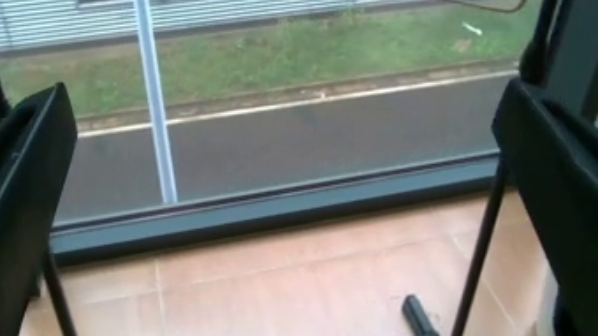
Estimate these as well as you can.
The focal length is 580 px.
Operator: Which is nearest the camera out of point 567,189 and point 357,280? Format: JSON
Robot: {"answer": "point 567,189"}
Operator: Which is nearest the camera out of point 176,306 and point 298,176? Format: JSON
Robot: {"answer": "point 176,306"}
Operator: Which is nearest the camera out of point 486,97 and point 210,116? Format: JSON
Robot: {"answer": "point 210,116"}
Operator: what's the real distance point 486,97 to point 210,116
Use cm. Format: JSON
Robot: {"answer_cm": 77}
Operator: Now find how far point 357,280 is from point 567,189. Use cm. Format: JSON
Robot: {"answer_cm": 132}
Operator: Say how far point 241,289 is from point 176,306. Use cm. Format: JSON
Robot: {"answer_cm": 16}
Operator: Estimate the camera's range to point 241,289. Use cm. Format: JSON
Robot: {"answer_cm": 143}
